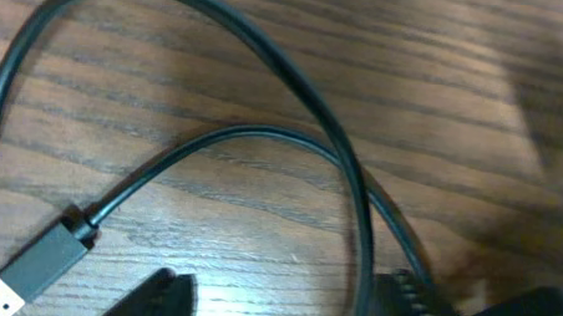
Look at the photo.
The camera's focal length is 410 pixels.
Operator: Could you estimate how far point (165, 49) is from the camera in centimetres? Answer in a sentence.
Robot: Looking through the camera, point (165, 49) is about 14.1 cm away.
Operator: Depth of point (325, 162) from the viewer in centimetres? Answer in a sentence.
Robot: Looking through the camera, point (325, 162) is about 15.4 cm away.
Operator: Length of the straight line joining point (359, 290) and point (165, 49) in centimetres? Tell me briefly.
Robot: Straight-line distance, point (359, 290) to point (165, 49): 11.7 cm.
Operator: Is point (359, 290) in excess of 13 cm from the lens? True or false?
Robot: true
